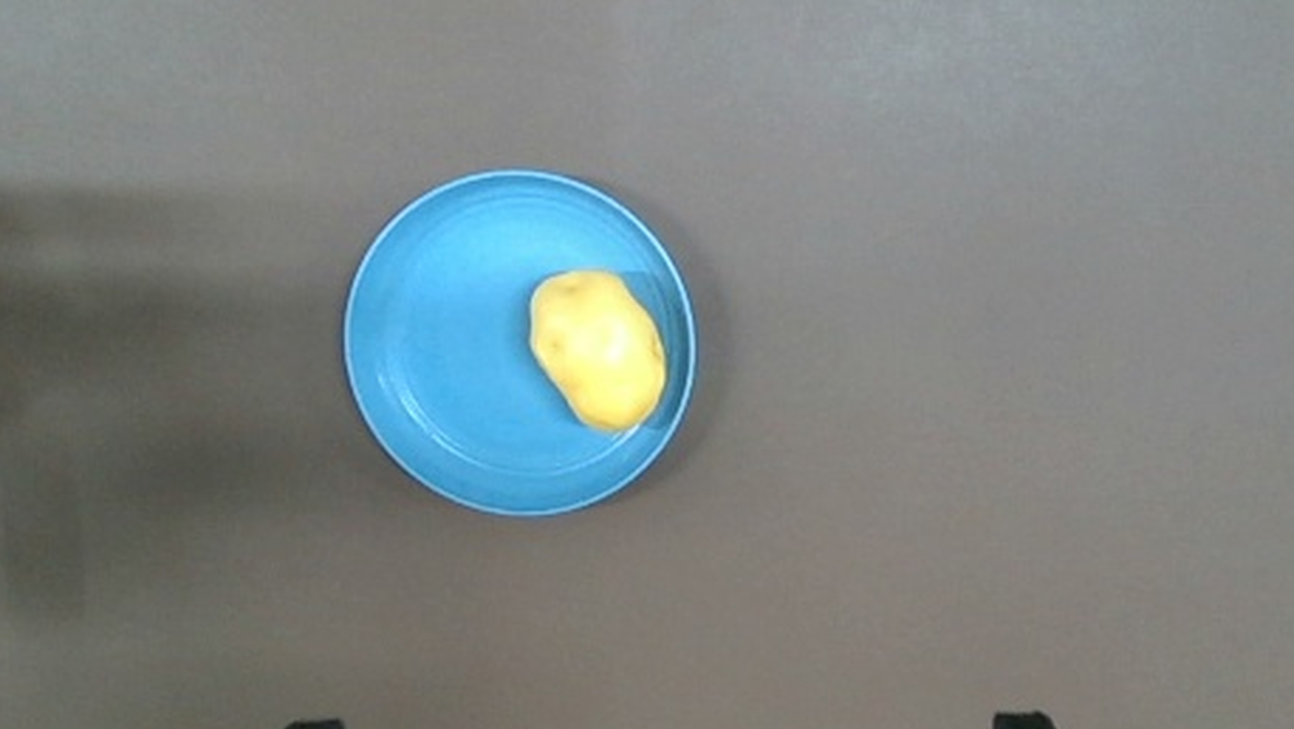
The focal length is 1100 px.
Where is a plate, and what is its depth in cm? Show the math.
Pixel: (459, 402)
Endpoints: (346, 343), (693, 343)
Apparent size = 693 − 346 = 347 px
Actual size ≈ 19.8 cm
Distance from the camera = focal length × actual size ÷ apparent size = 1100 × 19.8 ÷ 347 = 62.8 cm
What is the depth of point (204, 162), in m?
0.626
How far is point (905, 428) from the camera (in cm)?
65.2
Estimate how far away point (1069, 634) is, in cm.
67.6
